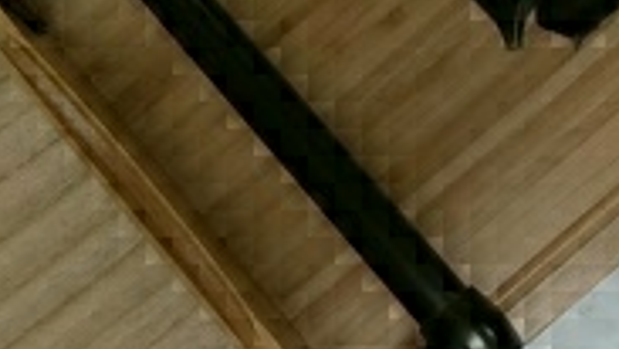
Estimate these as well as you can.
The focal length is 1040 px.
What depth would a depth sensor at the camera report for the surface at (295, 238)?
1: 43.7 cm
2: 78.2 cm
1
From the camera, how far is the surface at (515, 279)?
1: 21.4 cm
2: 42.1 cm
2
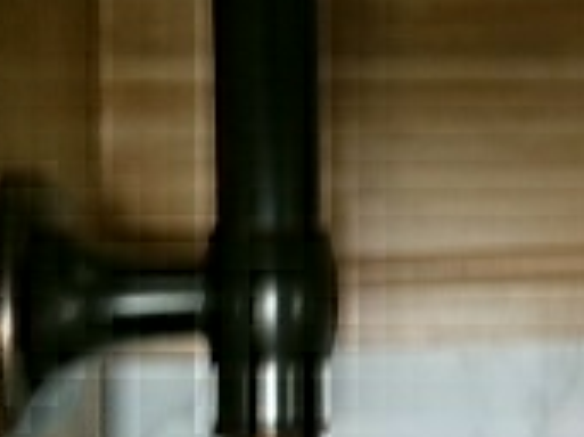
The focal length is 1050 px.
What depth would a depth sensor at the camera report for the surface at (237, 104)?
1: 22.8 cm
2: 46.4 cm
1
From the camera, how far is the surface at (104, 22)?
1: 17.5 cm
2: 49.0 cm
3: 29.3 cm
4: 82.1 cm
3
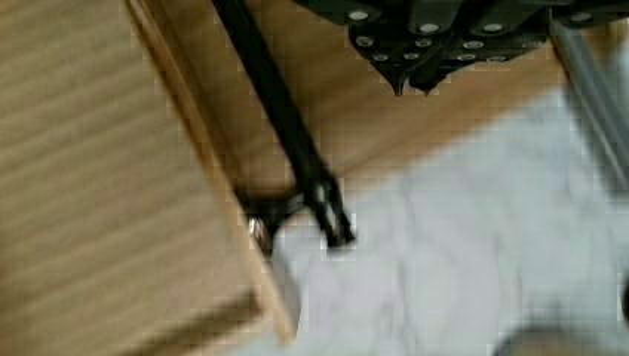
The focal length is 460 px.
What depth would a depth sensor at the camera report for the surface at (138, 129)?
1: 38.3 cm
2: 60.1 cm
1
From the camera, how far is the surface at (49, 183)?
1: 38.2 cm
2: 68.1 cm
1
